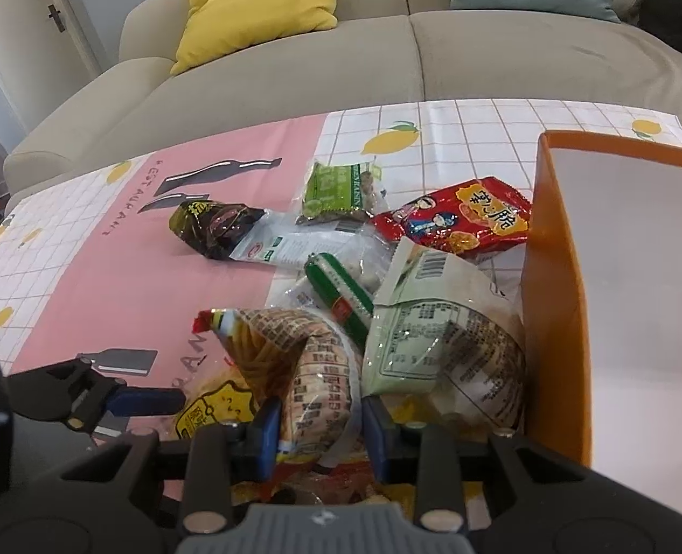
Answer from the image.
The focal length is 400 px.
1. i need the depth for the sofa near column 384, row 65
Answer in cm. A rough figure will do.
around 61 centimeters
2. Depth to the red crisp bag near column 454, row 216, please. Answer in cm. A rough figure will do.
around 28 centimeters
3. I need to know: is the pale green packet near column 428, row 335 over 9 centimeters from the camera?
yes
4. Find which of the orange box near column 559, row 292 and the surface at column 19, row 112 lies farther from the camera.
the surface at column 19, row 112
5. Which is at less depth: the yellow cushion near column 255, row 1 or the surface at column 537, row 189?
the surface at column 537, row 189
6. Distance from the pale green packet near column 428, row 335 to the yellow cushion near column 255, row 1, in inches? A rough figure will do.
around 39 inches
